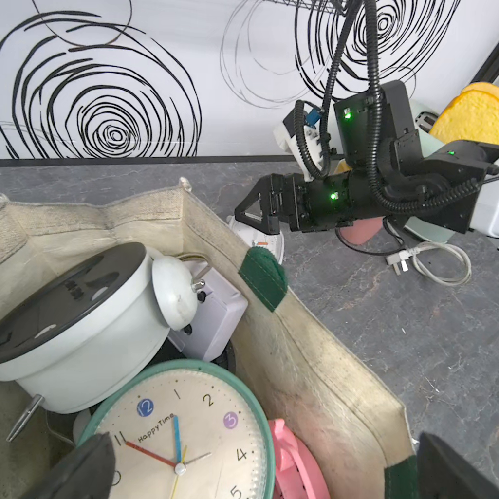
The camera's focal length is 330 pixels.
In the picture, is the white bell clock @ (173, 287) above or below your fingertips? above
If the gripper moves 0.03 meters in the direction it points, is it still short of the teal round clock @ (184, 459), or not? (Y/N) Y
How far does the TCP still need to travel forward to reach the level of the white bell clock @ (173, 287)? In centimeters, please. approximately 11.9 centimeters
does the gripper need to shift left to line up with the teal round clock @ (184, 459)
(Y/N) Y
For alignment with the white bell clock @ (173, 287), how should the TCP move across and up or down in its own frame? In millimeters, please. 59 millimeters to the left; 23 millimeters down
